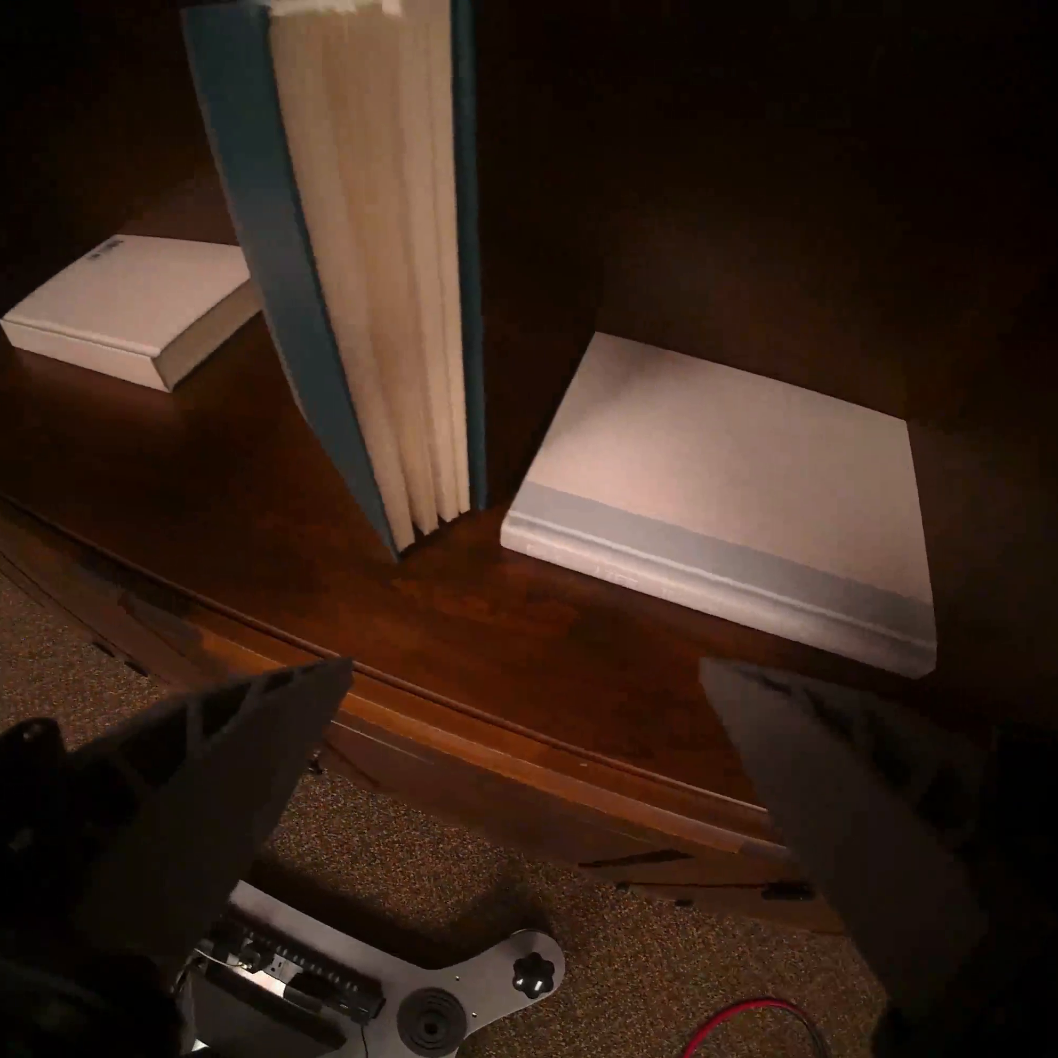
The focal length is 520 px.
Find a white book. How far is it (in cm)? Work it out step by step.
Pixel: (755, 501)
Edge pixels: (546, 435), (925, 554)
Size in the image = √((925 − 546)² + (554 − 435)²) = 397 px
Physical size ≈ 23.6 cm
Distance from the camera = focal length × physical size / size in the image = 520 × 23.6 / 397 = 30.9 cm
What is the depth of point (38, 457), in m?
0.321
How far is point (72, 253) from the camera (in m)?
0.482
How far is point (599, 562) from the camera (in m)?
0.271
